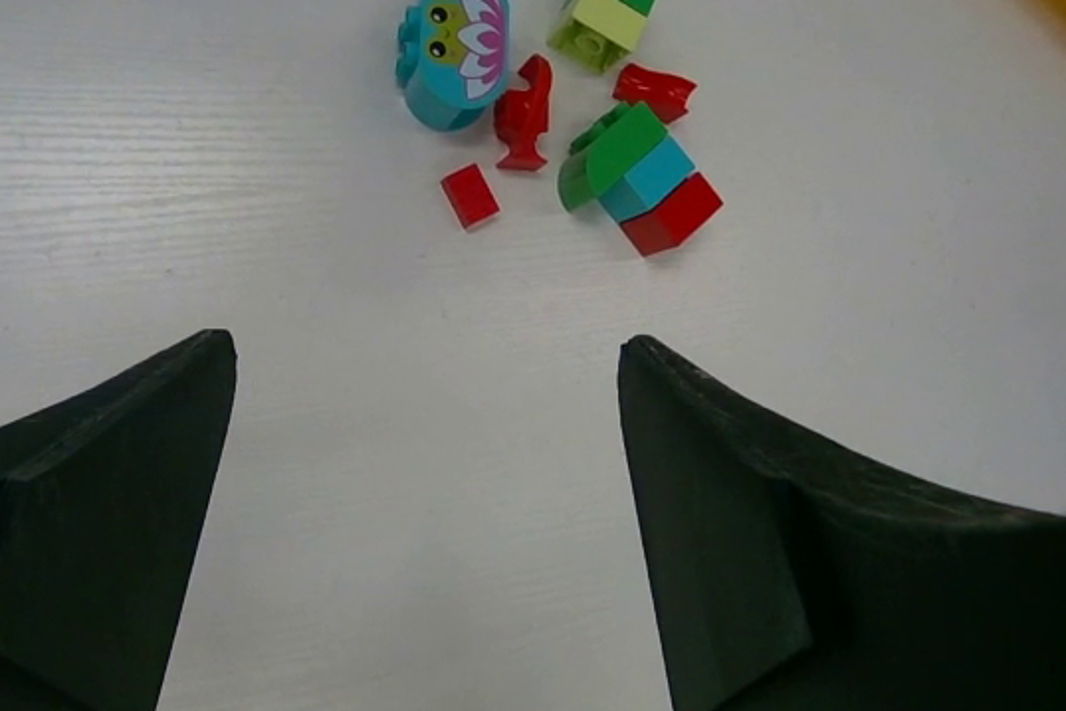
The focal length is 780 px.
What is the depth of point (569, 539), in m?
0.330
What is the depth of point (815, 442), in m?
0.093
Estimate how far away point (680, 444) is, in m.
0.108
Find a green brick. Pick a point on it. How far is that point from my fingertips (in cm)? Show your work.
Where the fingertips would meet: pixel (421, 349), depth ≈ 14.9 cm
Green brick: pixel (627, 131), depth ≈ 33.1 cm
Forward = object depth - fingertip depth = 33.1 - 14.9 = 18.2 cm
Right of the fingertips ≈ 8.1 cm
Down from the fingertips ≈ -7.2 cm
Total distance = √(forward² + right² + down²) = √(18.2² + 8.1² + (-7.2)²) = 21.2 cm
